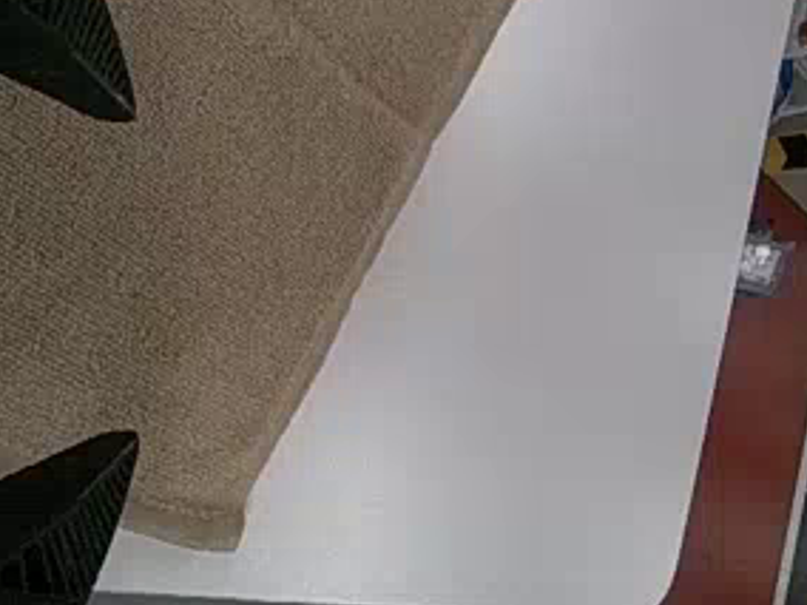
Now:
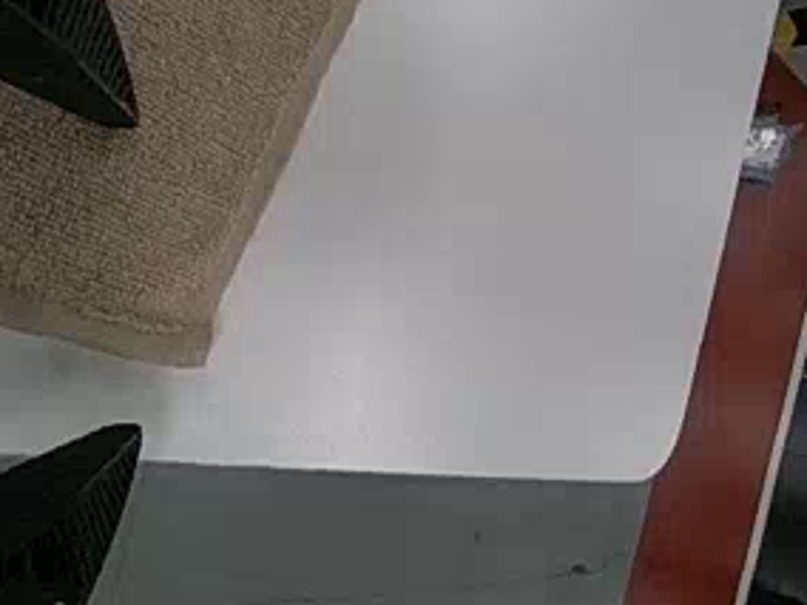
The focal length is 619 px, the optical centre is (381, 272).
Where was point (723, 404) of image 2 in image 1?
[725, 519]
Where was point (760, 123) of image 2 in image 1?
[754, 239]
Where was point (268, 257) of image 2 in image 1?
[302, 433]
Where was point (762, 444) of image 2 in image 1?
[767, 563]
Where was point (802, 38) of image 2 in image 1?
[791, 162]
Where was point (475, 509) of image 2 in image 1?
out of view
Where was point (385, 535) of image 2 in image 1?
out of view
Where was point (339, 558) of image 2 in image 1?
out of view
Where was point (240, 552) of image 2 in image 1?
out of view
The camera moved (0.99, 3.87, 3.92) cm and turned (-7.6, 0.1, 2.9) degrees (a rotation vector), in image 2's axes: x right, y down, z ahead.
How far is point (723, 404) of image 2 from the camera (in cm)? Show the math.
Match in image 1: (725, 519)
Lens distortion: small
With the camera's turn undone = (725, 519) rotated by (7.6, -0.1, -2.9) degrees = (719, 411)
Shift in y = 411 - 404 = 7 px, too small to triangulate
Estimated depth ≈ 215.6 cm
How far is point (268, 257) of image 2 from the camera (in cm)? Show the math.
Match in image 1: (302, 433)
Lens distortion: small
With the camera's turn undone = (302, 433) rotated by (7.6, -0.1, -2.9) degrees = (309, 352)
Shift in y = 352 - 257 = 95 px
Pixels from centre = 352 - 272 = 80 px
Depth = (focal length * move down - pixels from centre * move ahead) / shift = (619 * 3.87 - 80 * 3.92) / 95 = (2395.53 - 313.6) / 95 = 2081.93 / 95 = 21.9 cm
